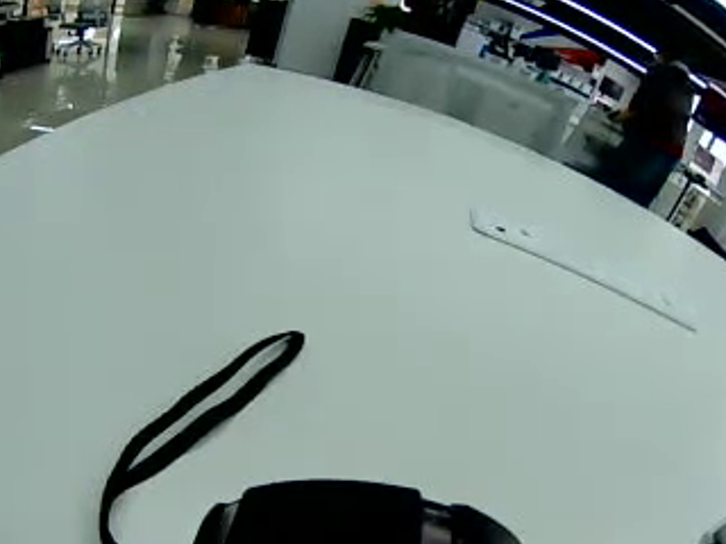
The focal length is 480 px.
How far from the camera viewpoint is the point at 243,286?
27.0cm

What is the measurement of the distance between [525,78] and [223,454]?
1.055 m

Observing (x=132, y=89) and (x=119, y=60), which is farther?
(x=119, y=60)

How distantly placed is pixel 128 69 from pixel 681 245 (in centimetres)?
434.2

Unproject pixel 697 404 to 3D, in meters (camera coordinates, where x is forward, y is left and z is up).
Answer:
(0.320, -0.281, -0.096)

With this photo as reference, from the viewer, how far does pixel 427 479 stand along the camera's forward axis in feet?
0.623

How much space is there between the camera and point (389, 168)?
0.532 m

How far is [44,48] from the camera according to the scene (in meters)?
3.598

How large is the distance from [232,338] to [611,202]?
848 mm

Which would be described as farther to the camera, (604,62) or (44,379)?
(604,62)

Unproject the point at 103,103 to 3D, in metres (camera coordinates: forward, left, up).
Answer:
(2.862, 1.772, 1.264)

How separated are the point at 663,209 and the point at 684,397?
11.504ft

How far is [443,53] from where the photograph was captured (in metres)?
1.006

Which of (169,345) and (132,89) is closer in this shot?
(169,345)

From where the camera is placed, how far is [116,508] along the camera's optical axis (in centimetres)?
13.9

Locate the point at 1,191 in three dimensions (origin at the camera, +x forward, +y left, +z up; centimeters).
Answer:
(29.6, 28.0, 8.0)

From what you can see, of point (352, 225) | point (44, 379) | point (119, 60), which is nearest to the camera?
point (44, 379)

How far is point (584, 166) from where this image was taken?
3.093 metres

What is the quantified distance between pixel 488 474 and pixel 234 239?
21.5cm

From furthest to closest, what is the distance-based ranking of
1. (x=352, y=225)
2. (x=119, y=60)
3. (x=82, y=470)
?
(x=119, y=60) → (x=352, y=225) → (x=82, y=470)

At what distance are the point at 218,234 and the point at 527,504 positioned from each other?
248 millimetres

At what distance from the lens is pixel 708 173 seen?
3031 mm

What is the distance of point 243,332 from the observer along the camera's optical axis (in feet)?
0.781
